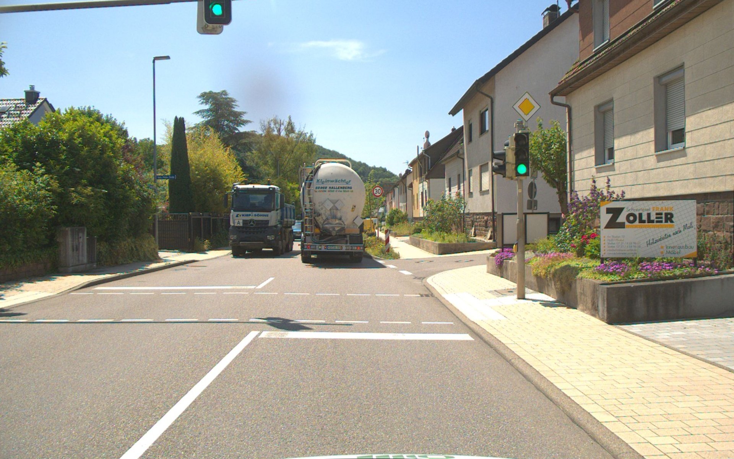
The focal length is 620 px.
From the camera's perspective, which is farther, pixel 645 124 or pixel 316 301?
pixel 645 124

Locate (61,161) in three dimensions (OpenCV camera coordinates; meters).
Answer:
(-9.36, -1.85, 18.56)

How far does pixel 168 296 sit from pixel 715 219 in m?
11.0

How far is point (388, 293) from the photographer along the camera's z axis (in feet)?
46.5

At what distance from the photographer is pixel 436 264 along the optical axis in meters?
22.6

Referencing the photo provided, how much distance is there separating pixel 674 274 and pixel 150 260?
65.9 feet

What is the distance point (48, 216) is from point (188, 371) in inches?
527

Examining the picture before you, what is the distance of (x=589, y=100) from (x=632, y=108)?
8.64ft

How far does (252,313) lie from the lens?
35.5 feet

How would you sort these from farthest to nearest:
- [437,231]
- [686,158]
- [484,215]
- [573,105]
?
[437,231]
[484,215]
[573,105]
[686,158]

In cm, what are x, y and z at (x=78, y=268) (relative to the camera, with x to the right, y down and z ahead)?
(-878, 122, 1842)

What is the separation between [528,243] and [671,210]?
7.67 meters

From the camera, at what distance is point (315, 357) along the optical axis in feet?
23.7

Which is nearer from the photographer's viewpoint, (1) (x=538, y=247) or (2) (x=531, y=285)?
(2) (x=531, y=285)

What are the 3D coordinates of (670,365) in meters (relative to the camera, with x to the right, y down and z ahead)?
(3.12, 1.40, 6.48)

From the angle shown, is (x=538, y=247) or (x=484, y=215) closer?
(x=538, y=247)

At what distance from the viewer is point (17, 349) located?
25.3ft

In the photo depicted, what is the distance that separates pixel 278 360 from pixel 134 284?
10521mm

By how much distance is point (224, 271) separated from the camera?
20.5 metres

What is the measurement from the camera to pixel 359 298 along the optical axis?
516 inches

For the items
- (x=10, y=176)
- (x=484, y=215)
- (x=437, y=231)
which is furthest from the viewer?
(x=437, y=231)

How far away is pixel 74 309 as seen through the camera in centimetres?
1142

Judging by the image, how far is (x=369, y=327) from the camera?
9375 mm
